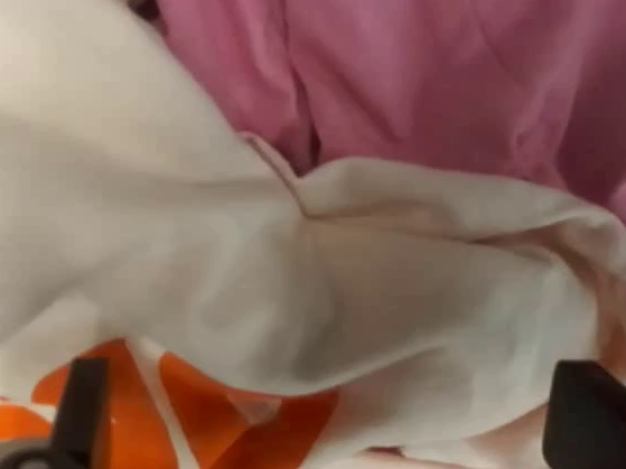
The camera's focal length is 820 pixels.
**Give the pixel coordinates of a pink shirt. Answer in JSON.**
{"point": [455, 34]}

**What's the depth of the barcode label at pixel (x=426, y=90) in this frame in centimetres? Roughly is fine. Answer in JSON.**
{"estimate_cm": null}

**The point at (x=572, y=169) vs the point at (x=78, y=158): is the first one nearer the camera? Answer in JSON.**
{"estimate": false}

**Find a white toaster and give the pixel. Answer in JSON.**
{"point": null}

**From where this photo was taken, how far away is the point at (x=308, y=348) in centimetres? Roughly is fine. Answer in JSON.**
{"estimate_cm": 17}

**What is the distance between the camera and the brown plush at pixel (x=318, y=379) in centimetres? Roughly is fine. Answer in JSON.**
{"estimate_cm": null}

